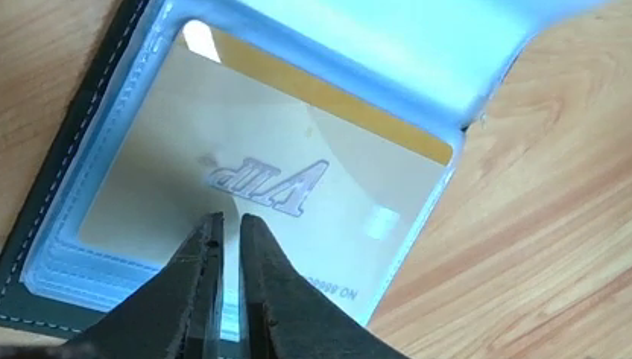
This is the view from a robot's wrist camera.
Query: I want to know how far the surface at x=290, y=64 is from the camera. (in centimetres)
Result: The camera is 14.0 cm from the surface at x=290, y=64.
Query: Less than 9.2 cm between the lens and the surface at x=25, y=260? True or false?
Result: false
Query: The surface at x=131, y=225 and the surface at x=290, y=64: distance, in centimetres?
Result: Approximately 4.9 cm.
Query: the depth at the surface at x=79, y=318, in centimetres?
Result: Its depth is about 14.5 cm.
